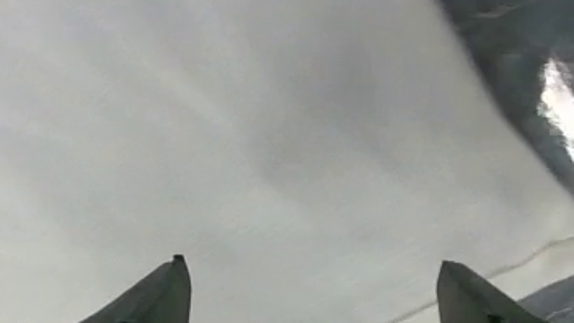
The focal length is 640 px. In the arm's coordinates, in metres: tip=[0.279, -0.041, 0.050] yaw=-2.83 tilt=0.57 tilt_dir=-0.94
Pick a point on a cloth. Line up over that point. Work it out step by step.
Cloth: at (119, 33)
Spot straight below the gripper: (341, 217)
Error right in the image ≈ -0.063 m
Error up in the image ≈ 0.052 m
Image right, in the arm's axes = (cos(yaw), sin(yaw)) = (cos(-2.83), sin(-2.83)) = (-0.952, -0.307)
Image up, in the arm's axes = (-sin(yaw), cos(yaw)) = (0.307, -0.952)
Move = error right · image right + error up · image up = -0.063 · (-0.952, -0.307) + 0.052 · (0.307, -0.952) = (0.076, -0.030) m
Target = tip + move = (0.279, -0.041) + (0.076, -0.030) = (0.355, -0.071) m
Length of the move = √(0.076² + (-0.030)²) = 0.082 m
Lined up to begin with (within 0.02 m)? 0.082 ≥ 0.02, so no
